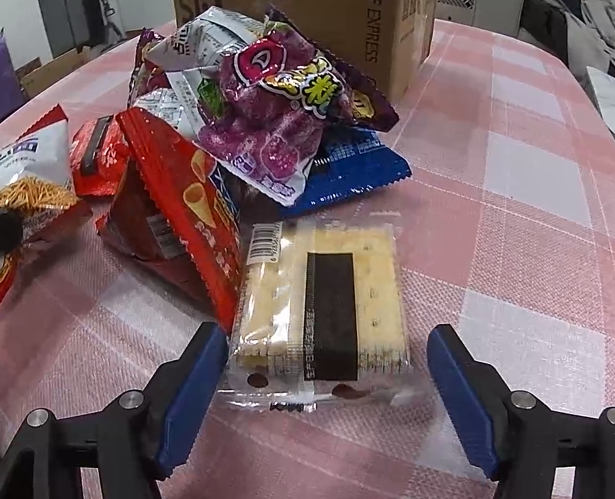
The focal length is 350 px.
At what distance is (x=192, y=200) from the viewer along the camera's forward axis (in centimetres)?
11.3

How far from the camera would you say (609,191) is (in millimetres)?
172

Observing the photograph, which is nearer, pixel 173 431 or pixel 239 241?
pixel 173 431

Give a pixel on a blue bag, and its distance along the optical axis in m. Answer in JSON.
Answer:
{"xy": [351, 172], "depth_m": 0.157}

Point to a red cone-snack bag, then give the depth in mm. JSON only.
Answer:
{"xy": [185, 211], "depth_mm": 108}

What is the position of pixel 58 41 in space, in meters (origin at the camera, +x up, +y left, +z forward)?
(1.489, 1.847, 1.747)

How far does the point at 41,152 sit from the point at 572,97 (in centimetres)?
45.9

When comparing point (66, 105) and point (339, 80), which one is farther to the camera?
point (66, 105)

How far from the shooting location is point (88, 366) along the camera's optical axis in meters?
0.115

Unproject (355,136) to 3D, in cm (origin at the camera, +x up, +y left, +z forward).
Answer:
(5.3, -2.2, 15.8)

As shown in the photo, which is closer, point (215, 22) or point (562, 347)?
point (562, 347)

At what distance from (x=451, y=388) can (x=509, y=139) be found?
196 mm

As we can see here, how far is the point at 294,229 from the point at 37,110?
386mm

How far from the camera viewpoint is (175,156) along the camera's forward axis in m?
0.109

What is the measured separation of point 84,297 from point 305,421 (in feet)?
0.362

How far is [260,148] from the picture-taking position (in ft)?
0.447

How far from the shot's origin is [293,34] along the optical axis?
0.432 ft

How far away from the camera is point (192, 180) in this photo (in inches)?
4.52

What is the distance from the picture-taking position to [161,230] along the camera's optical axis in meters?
0.115
